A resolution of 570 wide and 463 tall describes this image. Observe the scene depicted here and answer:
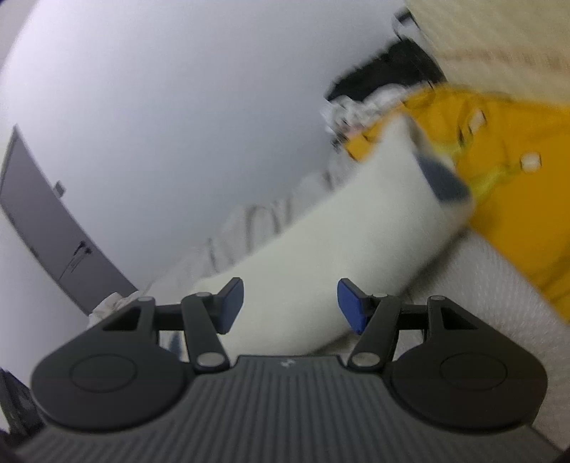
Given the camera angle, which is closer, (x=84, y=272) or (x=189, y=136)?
(x=189, y=136)

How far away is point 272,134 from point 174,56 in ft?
1.75

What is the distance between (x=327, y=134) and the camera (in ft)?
3.16

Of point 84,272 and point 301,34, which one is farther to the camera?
point 84,272

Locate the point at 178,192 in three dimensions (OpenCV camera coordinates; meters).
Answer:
(-0.525, -0.145, 1.159)

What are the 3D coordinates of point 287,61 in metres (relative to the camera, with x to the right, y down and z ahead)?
(-0.012, -0.588, 0.831)

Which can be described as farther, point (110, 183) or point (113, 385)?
point (110, 183)

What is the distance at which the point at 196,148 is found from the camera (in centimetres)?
103.9

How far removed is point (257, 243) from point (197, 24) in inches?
35.45

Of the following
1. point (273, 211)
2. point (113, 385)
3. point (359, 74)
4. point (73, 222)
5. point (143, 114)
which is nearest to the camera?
point (113, 385)

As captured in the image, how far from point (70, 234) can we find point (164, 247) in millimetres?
880

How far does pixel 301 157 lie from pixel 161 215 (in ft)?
2.52

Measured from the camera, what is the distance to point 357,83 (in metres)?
0.74

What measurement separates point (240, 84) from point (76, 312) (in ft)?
7.89

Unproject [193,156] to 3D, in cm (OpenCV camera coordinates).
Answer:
(-41.8, -29.0, 105.8)

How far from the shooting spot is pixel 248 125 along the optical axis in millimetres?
972

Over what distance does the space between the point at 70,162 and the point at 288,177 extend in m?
1.28

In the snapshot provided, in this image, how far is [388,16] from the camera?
70.3cm

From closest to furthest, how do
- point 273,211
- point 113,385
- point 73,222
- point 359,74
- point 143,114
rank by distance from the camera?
1. point 113,385
2. point 273,211
3. point 359,74
4. point 143,114
5. point 73,222

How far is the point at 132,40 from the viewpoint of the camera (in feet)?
2.57

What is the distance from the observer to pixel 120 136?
3.364 feet

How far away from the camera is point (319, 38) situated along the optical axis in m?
0.78

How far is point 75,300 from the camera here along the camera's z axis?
174.8cm
